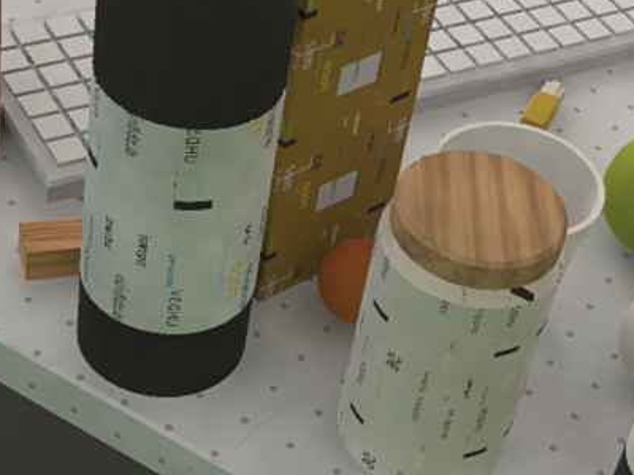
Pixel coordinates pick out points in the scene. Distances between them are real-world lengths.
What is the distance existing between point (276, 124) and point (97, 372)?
0.151 metres

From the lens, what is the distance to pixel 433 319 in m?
0.628

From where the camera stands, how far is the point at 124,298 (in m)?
0.685

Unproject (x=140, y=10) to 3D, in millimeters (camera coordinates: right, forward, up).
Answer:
(-63, 596, 82)

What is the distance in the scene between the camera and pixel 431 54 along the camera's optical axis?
913 mm

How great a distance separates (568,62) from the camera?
0.929m

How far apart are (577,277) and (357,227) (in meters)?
0.115

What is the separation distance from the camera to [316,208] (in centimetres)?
75.4

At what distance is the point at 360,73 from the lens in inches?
28.03

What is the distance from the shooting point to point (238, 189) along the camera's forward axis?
65.1cm

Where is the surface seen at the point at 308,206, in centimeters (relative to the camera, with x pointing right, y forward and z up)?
(-0.4, 74.9, 1.4)

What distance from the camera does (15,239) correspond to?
2.560ft

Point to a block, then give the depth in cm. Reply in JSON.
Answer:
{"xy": [51, 247], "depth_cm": 75.4}
